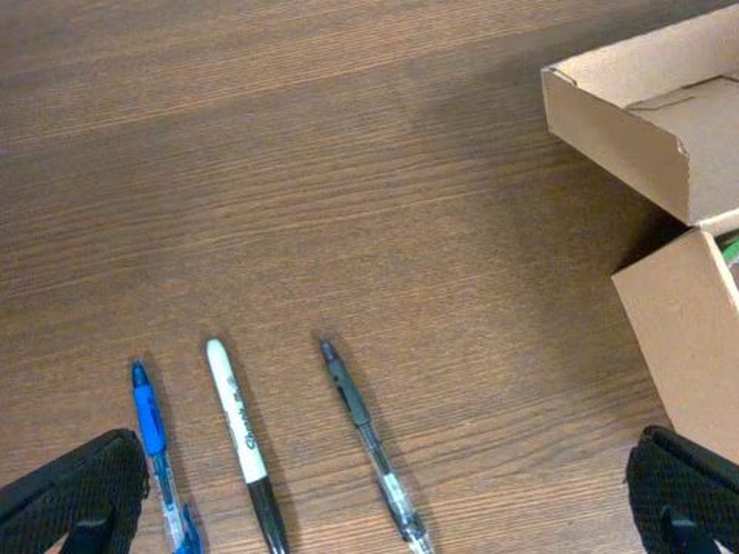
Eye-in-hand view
### Is the blue pen left or right of the gripper, and by how much?
Roughly 14.4 centimeters to the left.

### Say the depth of the blue pen.
29.6 centimeters, roughly.

